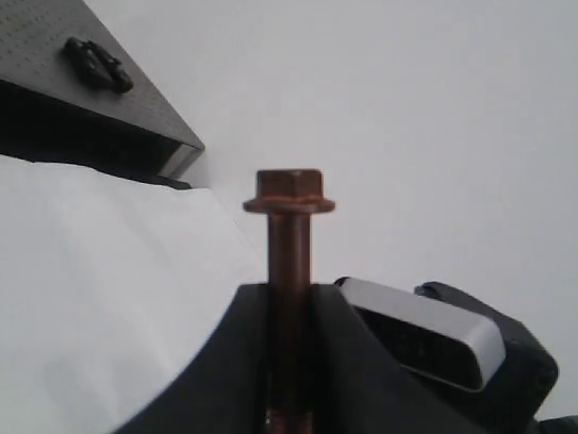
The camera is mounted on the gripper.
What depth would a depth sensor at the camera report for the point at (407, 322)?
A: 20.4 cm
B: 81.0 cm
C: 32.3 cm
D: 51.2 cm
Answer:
A
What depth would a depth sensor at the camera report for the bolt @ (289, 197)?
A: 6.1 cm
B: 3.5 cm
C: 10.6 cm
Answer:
C
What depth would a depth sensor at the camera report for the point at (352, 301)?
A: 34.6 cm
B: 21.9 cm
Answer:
B
